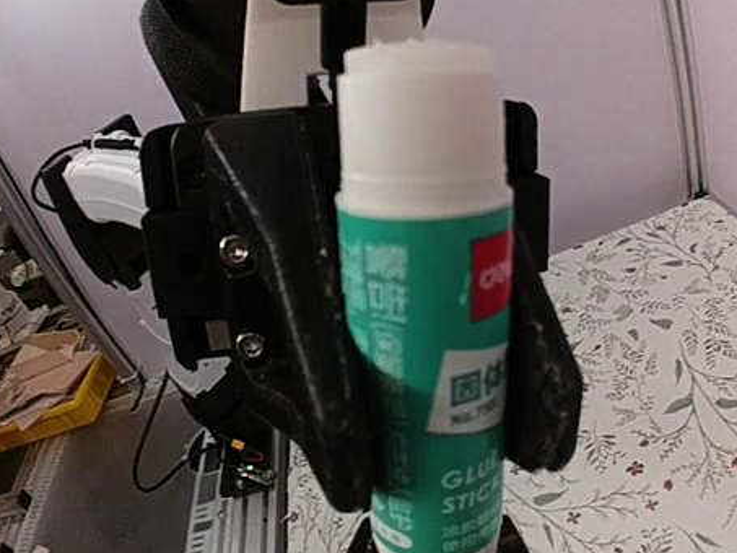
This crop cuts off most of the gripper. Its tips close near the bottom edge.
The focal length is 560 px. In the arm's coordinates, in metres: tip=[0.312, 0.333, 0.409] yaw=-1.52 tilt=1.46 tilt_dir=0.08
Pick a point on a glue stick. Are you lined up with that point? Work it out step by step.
Glue stick: at (425, 192)
Going straight down, the gripper lands at: (437, 537)
Gap right in the picture: about 0.020 m (measured in the arm's xy plane; from this camera angle, the point appears left of the landing spot)
Gap up in the picture: about -0.004 m
Picture right, in the arm's axes = (cos(yaw), sin(yaw)) = (cos(-1.52), sin(-1.52)) = (0.051, -0.999)
Picture up, in the arm's axes = (-sin(yaw), cos(yaw)) = (0.999, 0.051)
Move = gap right * picture right + gap up * picture up = 0.020 * (0.051, -0.999) + (-0.004) * (0.999, 0.051) = (-0.003, -0.020) m
New position = tip + move = (0.312, 0.333) + (-0.003, -0.020) = (0.309, 0.313) m
Length of the move = sqrt((-0.003)^2 + (-0.020)^2) = 0.02022 m
Lined up (within 0.02 m)? 0.02022 >= 0.02, so no
